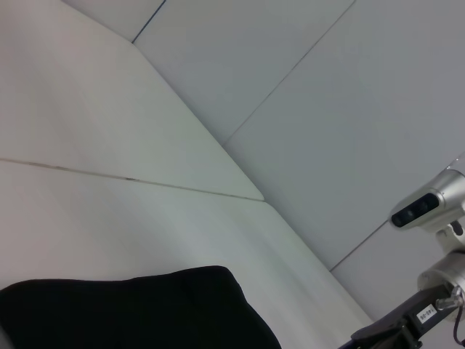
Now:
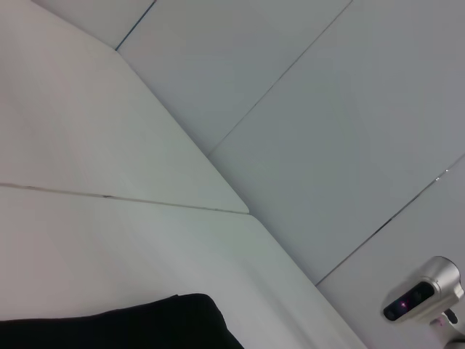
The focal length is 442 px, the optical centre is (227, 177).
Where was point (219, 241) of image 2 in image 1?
[236, 224]
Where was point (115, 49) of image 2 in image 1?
[132, 42]
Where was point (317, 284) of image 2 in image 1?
[331, 270]
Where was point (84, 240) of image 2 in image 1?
[110, 216]
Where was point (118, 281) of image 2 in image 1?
[142, 254]
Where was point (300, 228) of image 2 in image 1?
[314, 215]
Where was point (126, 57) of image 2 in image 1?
[142, 50]
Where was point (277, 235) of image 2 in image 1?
[291, 222]
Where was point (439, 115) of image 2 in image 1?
[451, 101]
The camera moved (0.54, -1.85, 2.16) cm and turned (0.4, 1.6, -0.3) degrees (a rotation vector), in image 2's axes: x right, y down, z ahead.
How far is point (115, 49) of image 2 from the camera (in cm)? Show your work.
Same point in image 1: (132, 42)
Lens distortion: small
Without the rotation = (132, 42) rotated by (-0.4, -1.6, 0.3) degrees = (120, 44)
Shift in x = 120 - 115 = 5 px, too small to triangulate
Depth ~ 109.8 cm
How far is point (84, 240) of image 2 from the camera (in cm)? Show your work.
Same point in image 1: (110, 216)
Lens distortion: small
Without the rotation = (110, 216) rotated by (-0.4, -1.6, 0.3) degrees = (96, 219)
Shift in y = 219 - 240 = -21 px
Pixels from centre = 219 - 177 = 42 px
Depth = (focal length * move down - pixels from centre * move ahead) / shift = (442 * (-1.85) - 42 * 2.16) / (-21) = (-817.7 - 90.72) / (-21) = -908.42 / (-21) = 43.3 cm
